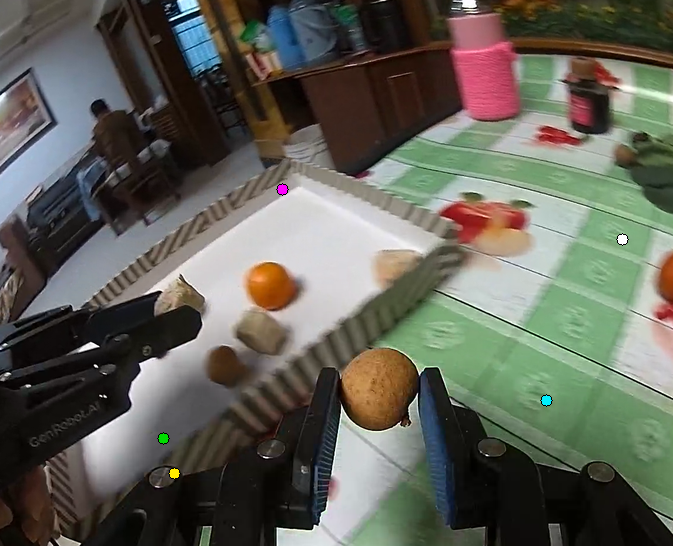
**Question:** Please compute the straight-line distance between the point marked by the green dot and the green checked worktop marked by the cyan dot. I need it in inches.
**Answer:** Approximately 9.3in.

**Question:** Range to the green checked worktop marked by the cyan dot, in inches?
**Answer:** That's 6.1in.

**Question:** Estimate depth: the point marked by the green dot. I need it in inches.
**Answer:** I'd say 8.1in.

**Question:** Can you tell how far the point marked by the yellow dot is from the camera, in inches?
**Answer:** Close to 2.7in.

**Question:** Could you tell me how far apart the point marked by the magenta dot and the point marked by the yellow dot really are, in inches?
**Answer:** Straight line: 13.5in.

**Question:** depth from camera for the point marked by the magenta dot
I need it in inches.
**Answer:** 15.1in.

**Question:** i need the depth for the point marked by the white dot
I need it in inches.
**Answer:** I'd estimate 8.1in.

